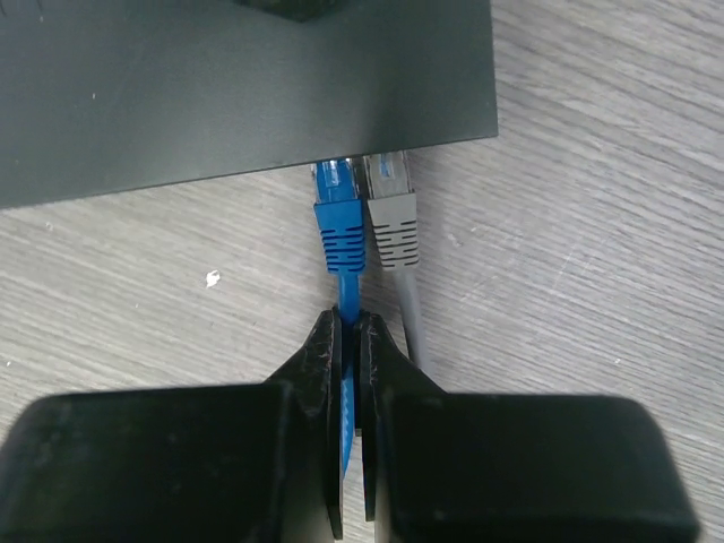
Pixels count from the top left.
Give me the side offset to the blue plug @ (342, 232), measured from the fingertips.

Left by 0.3 cm.

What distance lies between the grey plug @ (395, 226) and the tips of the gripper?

4.1 cm.

